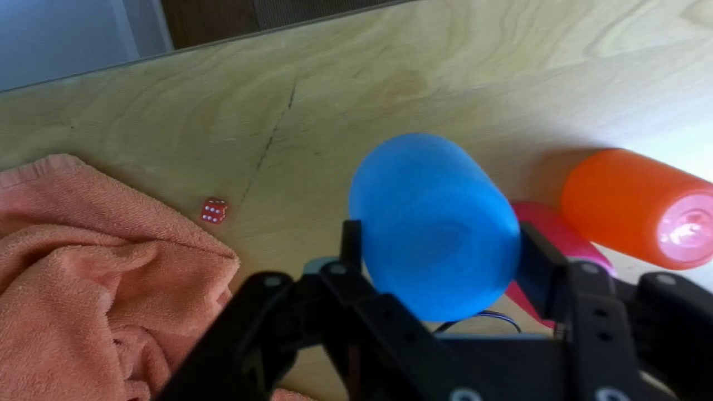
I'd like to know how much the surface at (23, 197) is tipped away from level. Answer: 7°
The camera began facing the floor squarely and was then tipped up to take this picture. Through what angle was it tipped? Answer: 13°
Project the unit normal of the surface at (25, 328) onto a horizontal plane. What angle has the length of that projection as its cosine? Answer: 57°
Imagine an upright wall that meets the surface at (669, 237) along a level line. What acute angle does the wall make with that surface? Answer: 86°
